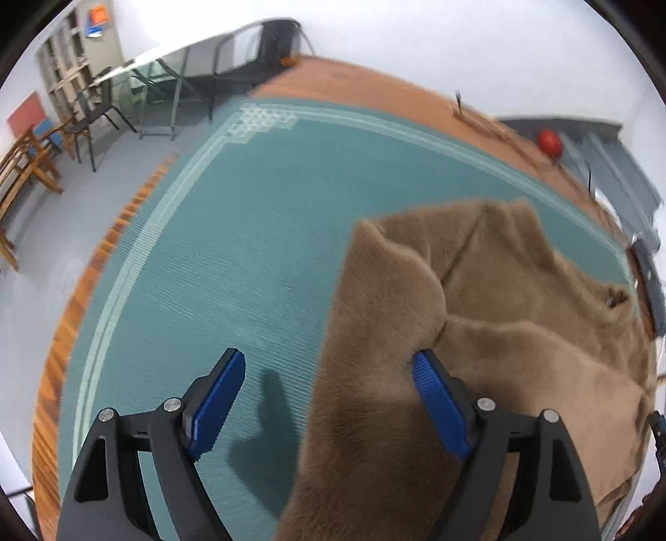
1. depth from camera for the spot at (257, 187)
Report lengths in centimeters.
18.9 cm.
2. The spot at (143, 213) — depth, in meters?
0.173 m.
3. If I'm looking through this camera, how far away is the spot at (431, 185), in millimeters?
207 mm.
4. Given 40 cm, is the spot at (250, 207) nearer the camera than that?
Yes.
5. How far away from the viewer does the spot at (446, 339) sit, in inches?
5.1 in.
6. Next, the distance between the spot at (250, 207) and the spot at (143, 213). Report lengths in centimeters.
10.2 cm.
